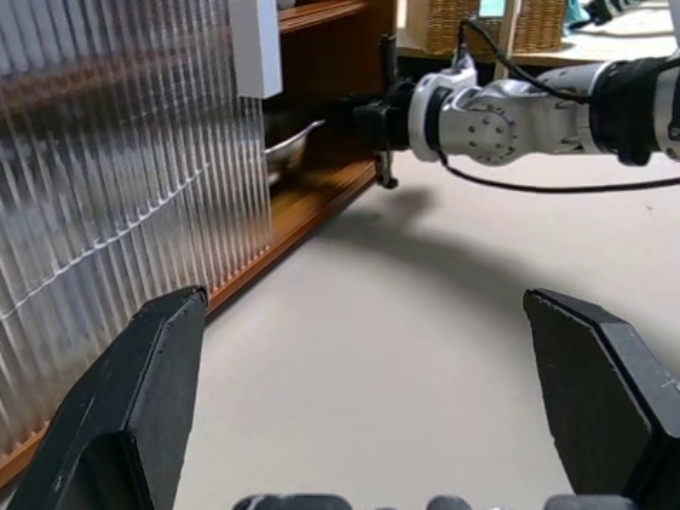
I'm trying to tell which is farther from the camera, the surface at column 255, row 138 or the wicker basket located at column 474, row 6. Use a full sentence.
Of the pair the surface at column 255, row 138 and the wicker basket located at column 474, row 6, the one farther out is the wicker basket located at column 474, row 6.

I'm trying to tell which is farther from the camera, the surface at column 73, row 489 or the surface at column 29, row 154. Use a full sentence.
Of the pair the surface at column 73, row 489 and the surface at column 29, row 154, the one farther out is the surface at column 29, row 154.

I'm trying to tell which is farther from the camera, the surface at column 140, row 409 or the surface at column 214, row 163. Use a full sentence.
Of the pair the surface at column 140, row 409 and the surface at column 214, row 163, the one farther out is the surface at column 214, row 163.

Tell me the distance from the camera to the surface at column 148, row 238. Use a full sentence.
Relative to the camera, the surface at column 148, row 238 sits at a depth of 30.5 cm.

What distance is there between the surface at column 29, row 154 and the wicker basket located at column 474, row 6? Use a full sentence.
Going straight from the surface at column 29, row 154 to the wicker basket located at column 474, row 6 covers 106.3 cm.

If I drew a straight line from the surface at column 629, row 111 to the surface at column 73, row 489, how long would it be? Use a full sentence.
Going straight from the surface at column 629, row 111 to the surface at column 73, row 489 covers 36.5 cm.

